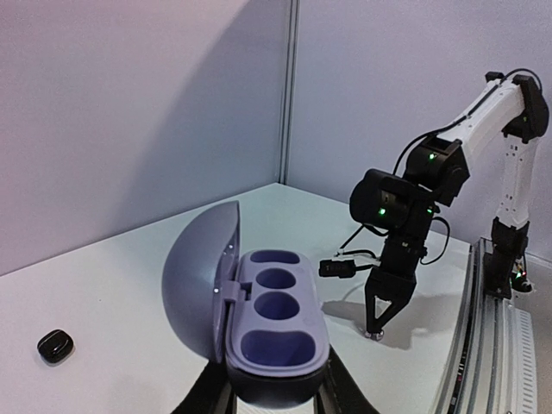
Prompt: How far do you reckon the spot at pixel (409, 398) is from the open lilac case near (276, 329) (centimetres)?
Response: roughly 34.9 cm

Prompt: Depth to the spot at pixel (409, 398), please. I need it in centimetres.
Response: About 28.6 cm.

Prompt: Work out how far the spot at pixel (404, 91) is from the camera's viewpoint. I need it in centimetres.
Response: That's 77.3 cm.

